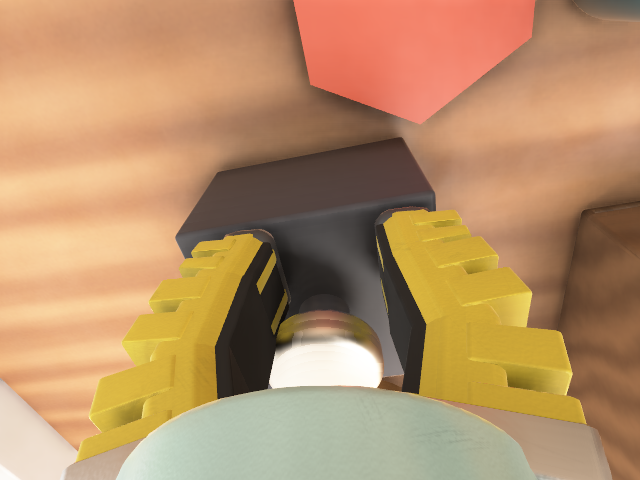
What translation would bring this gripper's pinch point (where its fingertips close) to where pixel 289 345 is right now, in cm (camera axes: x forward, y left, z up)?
(-0.6, 1.2, -2.0)

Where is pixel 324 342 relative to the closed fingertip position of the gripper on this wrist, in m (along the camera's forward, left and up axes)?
(-0.008, 0.001, -0.019)

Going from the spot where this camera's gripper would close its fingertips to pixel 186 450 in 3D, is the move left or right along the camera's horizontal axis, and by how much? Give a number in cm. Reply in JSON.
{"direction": "left", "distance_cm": 1.8}

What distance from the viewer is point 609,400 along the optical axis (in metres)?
0.186

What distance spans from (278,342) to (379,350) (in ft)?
0.106

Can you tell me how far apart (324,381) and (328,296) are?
0.102 feet

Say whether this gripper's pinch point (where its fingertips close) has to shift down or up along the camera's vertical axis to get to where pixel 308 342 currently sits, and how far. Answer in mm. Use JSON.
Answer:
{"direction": "down", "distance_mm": 19}

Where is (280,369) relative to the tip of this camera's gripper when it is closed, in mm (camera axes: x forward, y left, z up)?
(-1, 15, -29)

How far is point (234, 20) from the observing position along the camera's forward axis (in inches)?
5.60

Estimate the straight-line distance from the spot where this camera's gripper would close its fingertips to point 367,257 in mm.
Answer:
19

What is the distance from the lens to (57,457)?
0.980ft

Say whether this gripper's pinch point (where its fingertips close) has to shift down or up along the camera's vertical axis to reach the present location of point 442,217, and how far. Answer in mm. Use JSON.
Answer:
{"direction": "up", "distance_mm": 19}

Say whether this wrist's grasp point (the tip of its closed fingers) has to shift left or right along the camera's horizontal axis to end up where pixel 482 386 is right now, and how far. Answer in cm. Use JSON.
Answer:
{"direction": "right", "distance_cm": 2.4}

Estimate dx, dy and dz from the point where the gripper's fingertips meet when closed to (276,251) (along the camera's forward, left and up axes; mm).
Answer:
(2, 17, 8)

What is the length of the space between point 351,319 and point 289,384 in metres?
0.031

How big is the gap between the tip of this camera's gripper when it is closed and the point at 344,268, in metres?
0.016

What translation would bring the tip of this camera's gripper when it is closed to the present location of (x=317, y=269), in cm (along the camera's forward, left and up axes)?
(1.5, 0.4, 0.2)

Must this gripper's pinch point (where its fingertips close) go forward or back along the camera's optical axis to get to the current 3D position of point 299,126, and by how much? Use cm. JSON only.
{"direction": "forward", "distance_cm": 4.6}

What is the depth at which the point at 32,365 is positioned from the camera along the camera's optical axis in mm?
257

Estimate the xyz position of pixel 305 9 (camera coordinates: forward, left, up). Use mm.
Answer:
(127, 5, 81)
